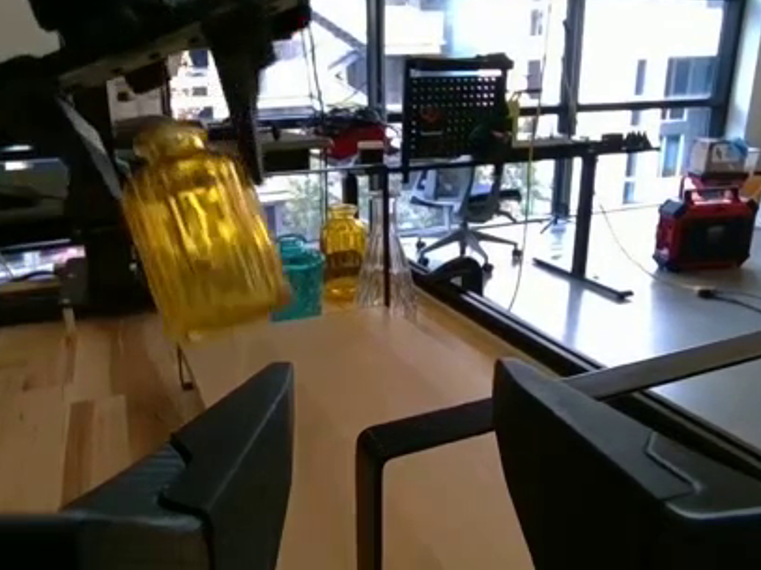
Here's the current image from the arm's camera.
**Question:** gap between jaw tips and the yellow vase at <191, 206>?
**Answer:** 18.6 cm

